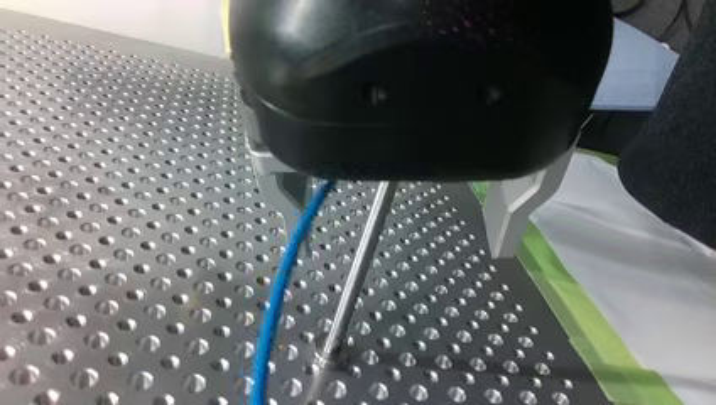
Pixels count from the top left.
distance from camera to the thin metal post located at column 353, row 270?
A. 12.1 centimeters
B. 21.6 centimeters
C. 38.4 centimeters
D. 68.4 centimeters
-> B.
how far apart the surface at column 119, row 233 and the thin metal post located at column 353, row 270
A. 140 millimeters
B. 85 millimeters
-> A.
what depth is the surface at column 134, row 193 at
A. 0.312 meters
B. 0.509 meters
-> A.
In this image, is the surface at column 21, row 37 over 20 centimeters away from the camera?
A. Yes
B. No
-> A.
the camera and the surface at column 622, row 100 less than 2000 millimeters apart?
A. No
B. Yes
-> B.
